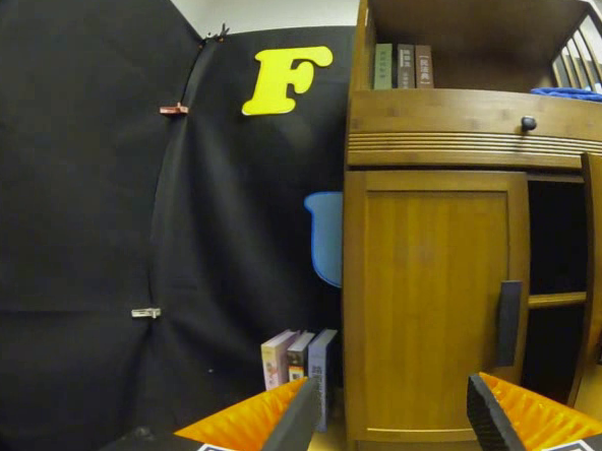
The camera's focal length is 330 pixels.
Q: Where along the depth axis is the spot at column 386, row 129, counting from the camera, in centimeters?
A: 47.4 cm or so.
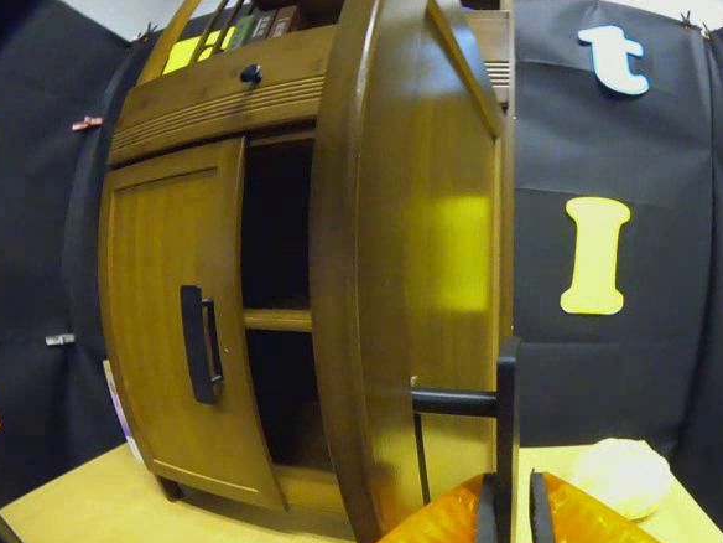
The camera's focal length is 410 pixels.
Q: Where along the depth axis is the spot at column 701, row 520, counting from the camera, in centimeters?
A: 31.3 cm or so.
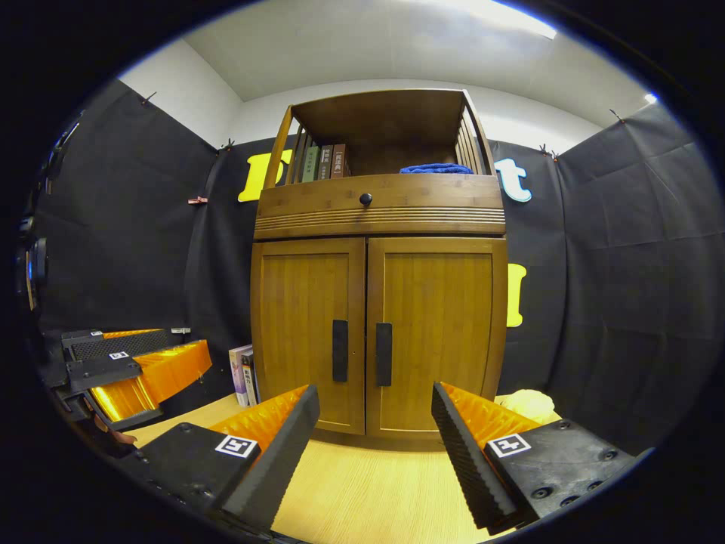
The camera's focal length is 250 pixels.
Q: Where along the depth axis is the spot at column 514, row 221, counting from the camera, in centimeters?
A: 96.6 cm or so.
